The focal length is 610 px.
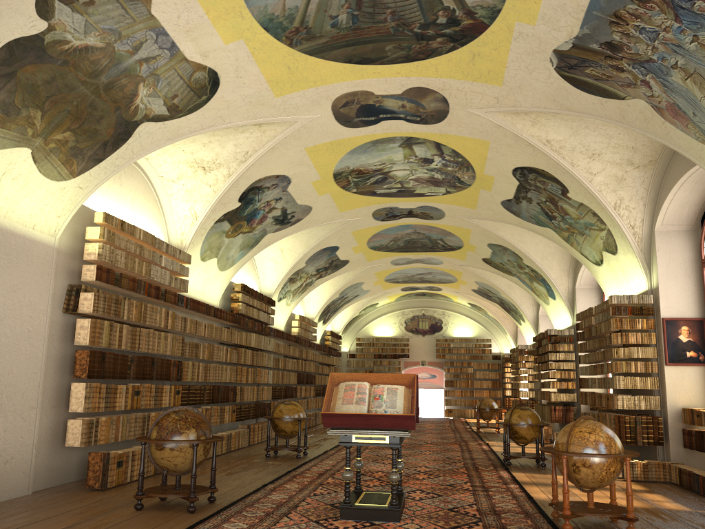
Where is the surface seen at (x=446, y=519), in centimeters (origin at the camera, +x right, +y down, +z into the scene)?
(128, 330, 831)

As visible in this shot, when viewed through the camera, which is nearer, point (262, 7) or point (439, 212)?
point (262, 7)

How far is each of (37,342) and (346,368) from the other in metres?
30.2

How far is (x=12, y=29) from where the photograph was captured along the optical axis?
298 inches

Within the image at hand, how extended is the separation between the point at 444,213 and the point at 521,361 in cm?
1287

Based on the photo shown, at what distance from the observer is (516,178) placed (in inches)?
596

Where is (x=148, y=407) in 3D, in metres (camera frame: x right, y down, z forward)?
(-4.19, 2.68, 12.52)

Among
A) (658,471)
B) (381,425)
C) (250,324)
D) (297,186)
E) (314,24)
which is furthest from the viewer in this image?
(250,324)

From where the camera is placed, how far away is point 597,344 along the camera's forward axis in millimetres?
14535

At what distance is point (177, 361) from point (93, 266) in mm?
3818

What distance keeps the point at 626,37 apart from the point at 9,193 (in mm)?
9174

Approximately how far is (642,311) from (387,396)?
7.46 meters

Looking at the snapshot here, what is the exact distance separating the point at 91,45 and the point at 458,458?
40.3 feet

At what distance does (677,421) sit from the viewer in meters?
12.6

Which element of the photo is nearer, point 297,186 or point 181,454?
point 181,454

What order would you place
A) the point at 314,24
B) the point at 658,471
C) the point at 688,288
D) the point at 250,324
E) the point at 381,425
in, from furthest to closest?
the point at 250,324 > the point at 688,288 > the point at 658,471 > the point at 314,24 > the point at 381,425

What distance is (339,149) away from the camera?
14619 mm

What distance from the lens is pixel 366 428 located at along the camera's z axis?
8.19m

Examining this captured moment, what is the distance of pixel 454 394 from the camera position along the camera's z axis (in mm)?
37371

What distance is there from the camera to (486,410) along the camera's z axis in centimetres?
2508

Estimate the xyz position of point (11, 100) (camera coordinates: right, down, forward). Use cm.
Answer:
(-464, -240, 830)

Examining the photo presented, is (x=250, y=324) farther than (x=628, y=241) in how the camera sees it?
Yes

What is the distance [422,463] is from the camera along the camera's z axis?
14286 mm
